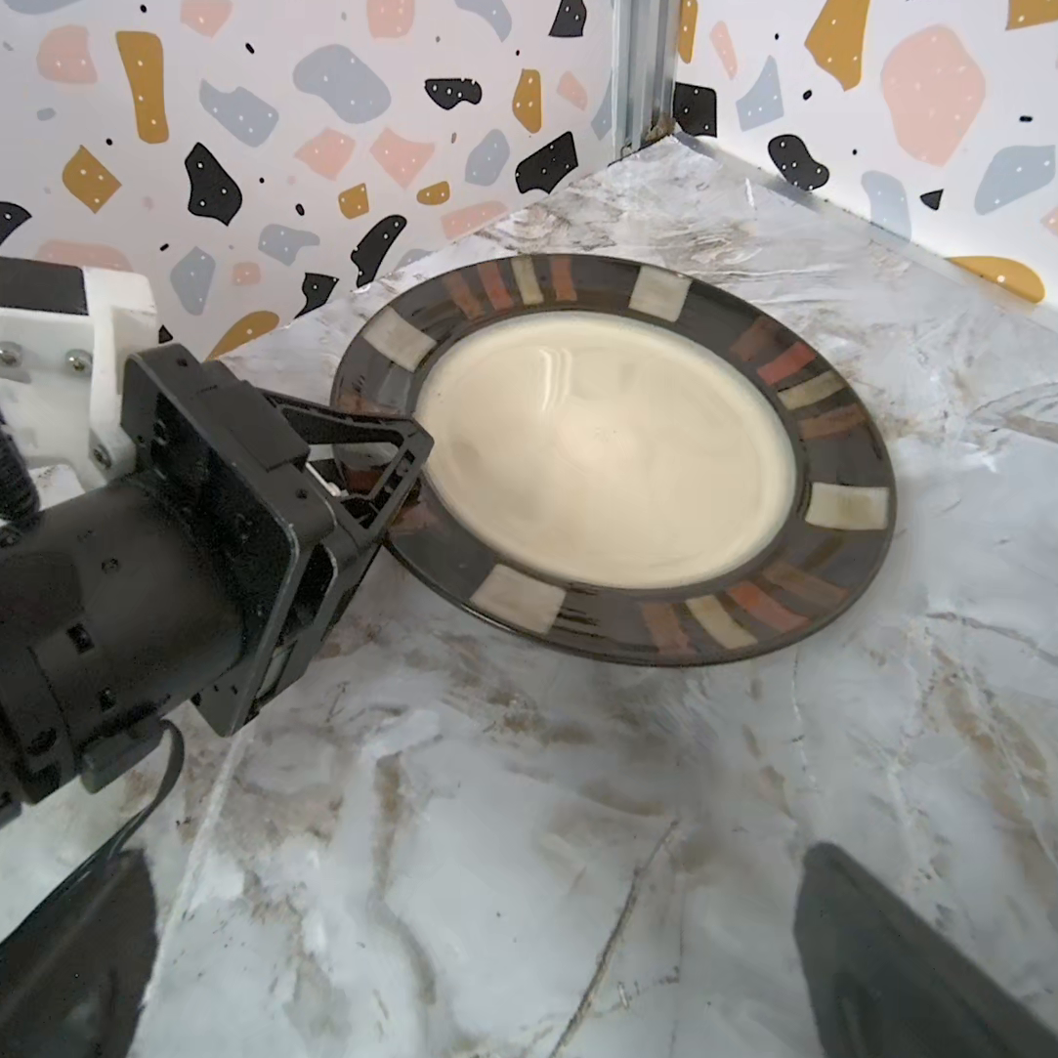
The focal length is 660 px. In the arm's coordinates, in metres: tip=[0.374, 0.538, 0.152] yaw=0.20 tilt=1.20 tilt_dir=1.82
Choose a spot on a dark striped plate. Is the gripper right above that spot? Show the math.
Dark striped plate: pixel (723, 619)
Where the gripper would land: (524, 1004)
Offset right in the image ≈ 0.078 m
Offset up in the image ≈ 0.101 m
Image right, in the arm's axes = (cos(yaw), sin(yaw)) = (cos(0.20), sin(0.20)) = (0.980, 0.199)
Image up, in the arm's axes = (-sin(yaw), cos(yaw)) = (-0.199, 0.980)
Move = offset right × image right + offset up × image up = 0.078 × (0.980, 0.199) + 0.101 × (-0.199, 0.980) = (0.056, 0.115) m
Goal = tip + move = (0.374, 0.538) + (0.056, 0.115) = (0.430, 0.653) m
Length of the move = √(0.056² + 0.115²) = 0.128 m
Lined up (within 0.02 m)? 0.128 ≥ 0.02, so no
